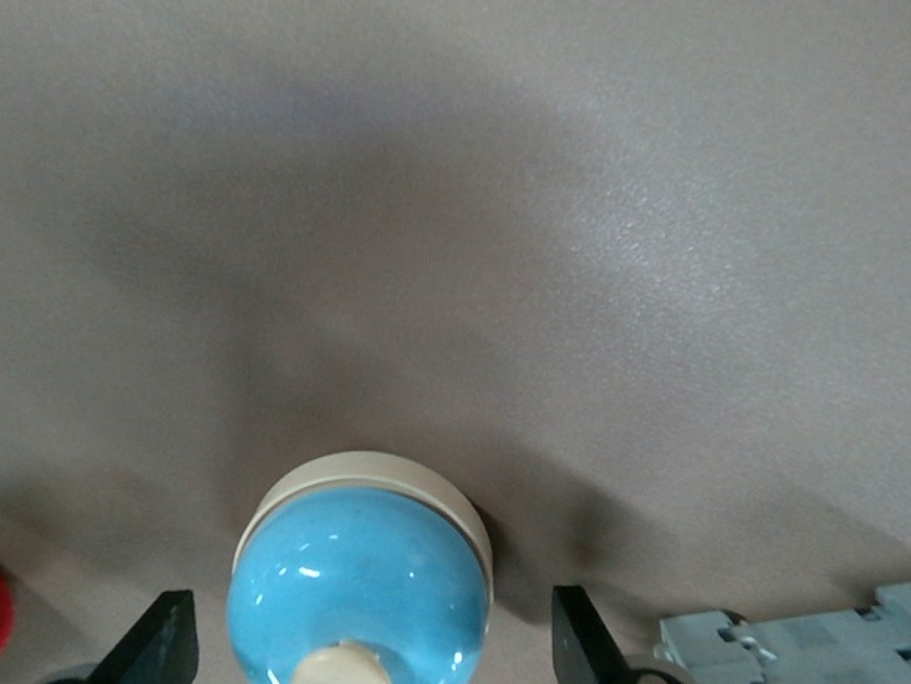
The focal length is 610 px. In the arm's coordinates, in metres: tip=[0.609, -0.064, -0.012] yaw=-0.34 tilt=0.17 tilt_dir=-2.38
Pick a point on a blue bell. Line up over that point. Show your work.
Blue bell: at (359, 612)
Going straight down, the gripper lands at: (373, 598)
Gap right in the picture ≈ 0.003 m
Gap up in the picture ≈ 0.027 m, ignoring height (the point only appears below the landing spot because of the viewpoint)
Picture right, in the arm's axes = (cos(yaw), sin(yaw)) = (cos(-0.34), sin(-0.34)) = (0.943, -0.333)
Picture up, in the arm's axes = (-sin(yaw), cos(yaw)) = (0.333, 0.943)
Move = gap right × picture right + gap up × picture up = 0.003 × (0.943, -0.333) + 0.027 × (0.333, 0.943) = (0.012, 0.024) m
Target = tip + move = (0.609, -0.064) + (0.012, 0.024) = (0.621, -0.040) m
Length of the move = √(0.012² + 0.024²) = 0.027 m
Lined up already (within 0.02 m)? 0.027 ≥ 0.02, so no
